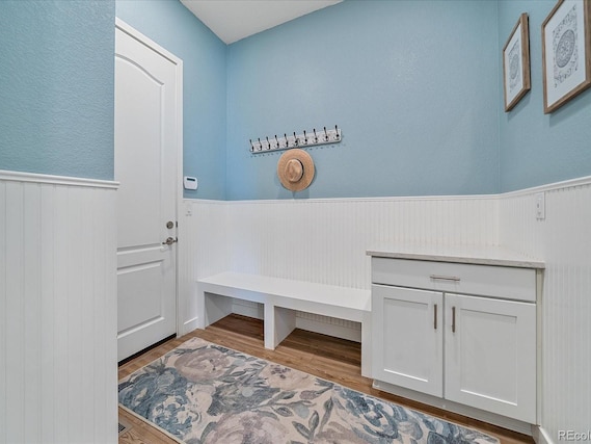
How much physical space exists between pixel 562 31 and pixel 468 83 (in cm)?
76

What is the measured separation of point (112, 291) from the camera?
1.05 m

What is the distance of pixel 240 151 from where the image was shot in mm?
2572

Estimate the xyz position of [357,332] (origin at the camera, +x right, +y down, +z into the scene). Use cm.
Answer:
(50, 90, 205)

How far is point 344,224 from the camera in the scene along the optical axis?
2.08 m

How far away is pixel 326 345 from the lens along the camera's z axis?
2011mm

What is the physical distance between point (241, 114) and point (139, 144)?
1074 millimetres

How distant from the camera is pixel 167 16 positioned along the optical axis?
2.03 meters

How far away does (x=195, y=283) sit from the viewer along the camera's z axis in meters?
2.27

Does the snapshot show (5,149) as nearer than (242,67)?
Yes

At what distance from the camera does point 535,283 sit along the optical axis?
113 cm

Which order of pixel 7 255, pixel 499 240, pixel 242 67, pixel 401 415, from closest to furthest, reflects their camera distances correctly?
pixel 7 255
pixel 401 415
pixel 499 240
pixel 242 67

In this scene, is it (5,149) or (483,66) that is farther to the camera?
(483,66)

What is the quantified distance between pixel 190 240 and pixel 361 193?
1.54 m

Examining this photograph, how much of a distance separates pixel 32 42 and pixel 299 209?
5.76 ft

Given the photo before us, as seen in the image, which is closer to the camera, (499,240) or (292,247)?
(499,240)

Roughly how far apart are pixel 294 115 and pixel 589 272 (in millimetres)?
2105

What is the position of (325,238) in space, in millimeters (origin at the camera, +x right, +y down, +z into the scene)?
(255, 142, 2152)

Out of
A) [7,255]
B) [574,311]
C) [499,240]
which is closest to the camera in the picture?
[7,255]

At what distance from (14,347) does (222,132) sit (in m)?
2.26

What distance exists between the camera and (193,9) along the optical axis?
86.9 inches

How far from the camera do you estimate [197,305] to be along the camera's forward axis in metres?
2.28

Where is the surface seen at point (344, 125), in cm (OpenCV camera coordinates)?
(41, -81, 212)
